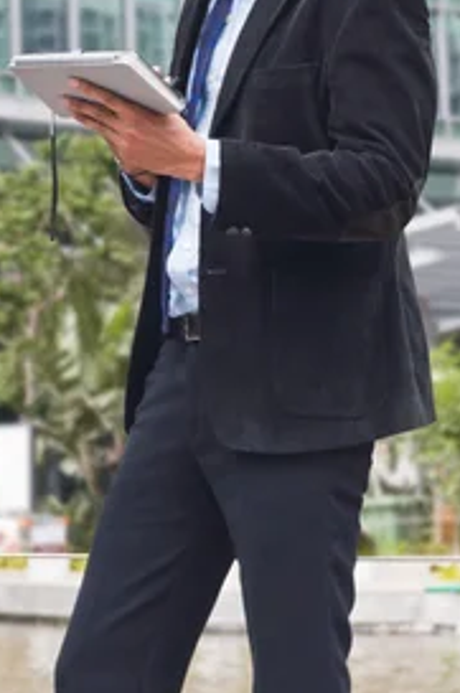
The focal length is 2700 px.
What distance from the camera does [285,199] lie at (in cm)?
385

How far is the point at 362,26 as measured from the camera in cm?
395

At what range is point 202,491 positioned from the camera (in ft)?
13.5

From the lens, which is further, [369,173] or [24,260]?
[24,260]

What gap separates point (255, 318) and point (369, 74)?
0.39 meters

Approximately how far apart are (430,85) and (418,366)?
17.3 inches

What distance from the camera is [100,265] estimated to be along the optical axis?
43640 millimetres

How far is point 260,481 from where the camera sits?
399 centimetres

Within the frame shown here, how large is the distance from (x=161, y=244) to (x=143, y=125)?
0.36 m

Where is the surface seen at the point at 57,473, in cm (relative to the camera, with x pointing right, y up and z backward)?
(-361, -265, -5636)

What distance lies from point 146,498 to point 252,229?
0.48 m

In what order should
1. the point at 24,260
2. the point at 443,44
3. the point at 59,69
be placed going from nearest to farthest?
the point at 59,69
the point at 24,260
the point at 443,44

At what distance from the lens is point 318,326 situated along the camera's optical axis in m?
3.99

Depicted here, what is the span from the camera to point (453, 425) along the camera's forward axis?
2733cm

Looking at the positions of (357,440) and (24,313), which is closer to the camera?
(357,440)

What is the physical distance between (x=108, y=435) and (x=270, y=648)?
3057 cm

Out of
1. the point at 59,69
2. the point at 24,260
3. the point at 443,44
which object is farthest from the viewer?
the point at 443,44

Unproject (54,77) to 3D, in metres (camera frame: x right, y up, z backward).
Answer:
(-0.24, 0.37, -3.71)

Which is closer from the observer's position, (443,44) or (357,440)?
(357,440)

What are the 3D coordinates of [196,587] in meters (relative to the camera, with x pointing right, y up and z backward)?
(-0.05, -0.37, -4.11)

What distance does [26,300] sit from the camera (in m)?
45.5

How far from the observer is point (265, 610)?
13.1 ft

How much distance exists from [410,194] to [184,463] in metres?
0.54
